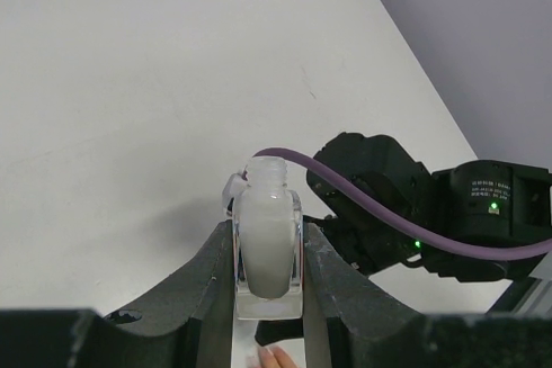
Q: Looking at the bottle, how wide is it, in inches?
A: 0.8 inches
